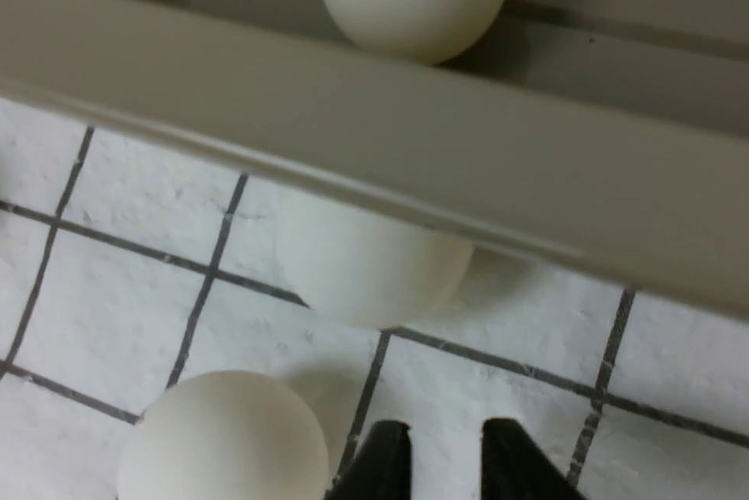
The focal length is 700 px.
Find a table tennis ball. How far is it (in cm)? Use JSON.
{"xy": [223, 469], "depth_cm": 12.9}
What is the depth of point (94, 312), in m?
0.180
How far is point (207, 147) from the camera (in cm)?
7.2
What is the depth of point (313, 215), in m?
0.135
